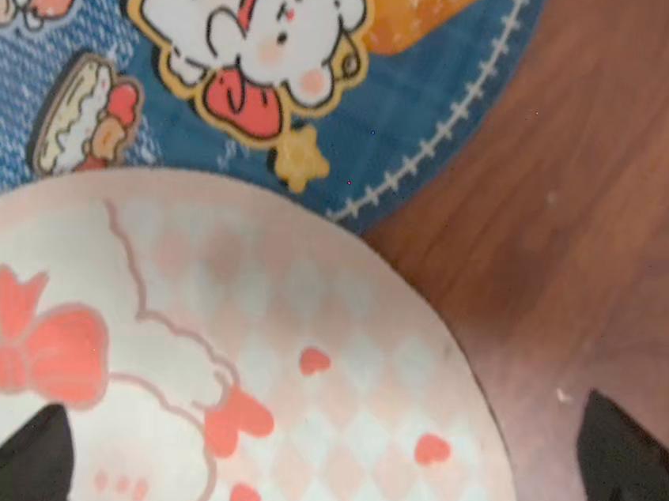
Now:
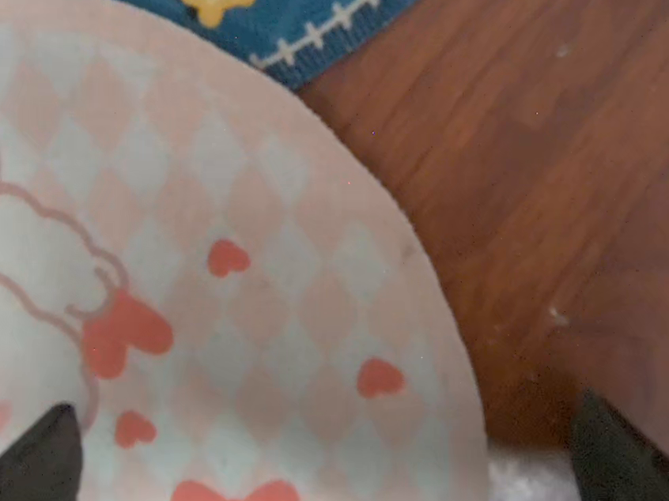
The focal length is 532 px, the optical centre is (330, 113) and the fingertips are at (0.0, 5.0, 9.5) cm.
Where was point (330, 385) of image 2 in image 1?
[394, 456]
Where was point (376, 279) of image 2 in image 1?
[426, 372]
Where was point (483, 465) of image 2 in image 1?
out of view
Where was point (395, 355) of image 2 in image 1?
[443, 430]
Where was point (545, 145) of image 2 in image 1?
[544, 266]
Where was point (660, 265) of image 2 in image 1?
[638, 353]
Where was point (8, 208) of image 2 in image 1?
[150, 329]
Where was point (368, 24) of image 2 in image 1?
[410, 186]
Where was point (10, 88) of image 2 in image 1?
[155, 242]
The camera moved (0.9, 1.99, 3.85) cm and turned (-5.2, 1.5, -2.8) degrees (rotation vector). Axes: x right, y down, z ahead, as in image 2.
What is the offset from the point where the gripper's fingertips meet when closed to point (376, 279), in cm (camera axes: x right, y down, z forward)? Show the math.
Same point in image 1: (426, 372)
Lens distortion: small, but non-square pixels can throw off triangulation
Depth ≈ 9.7 cm
Right of the camera ≈ 0.8 cm
Down from the camera ≈ 2.8 cm
From the fingertips = (right, down, depth) − fingertips = (0.8, 2.8, 9.7) − (0.0, 5.0, 9.5) = (0.8, -2.2, 0.2) cm
Between the fingers? no
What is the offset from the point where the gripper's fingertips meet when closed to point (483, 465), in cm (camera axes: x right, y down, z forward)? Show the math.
Same point in image 1: out of view, so can't triangulate
Depth ≈ 9.9 cm
Right of the camera ≈ 2.9 cm
Down from the camera ≈ 6.2 cm
From the fingertips = (right, down, depth) − fingertips = (2.9, 6.2, 9.9) − (0.0, 5.0, 9.5) = (2.9, 1.2, 0.4) cm
Between the fingers? maybe
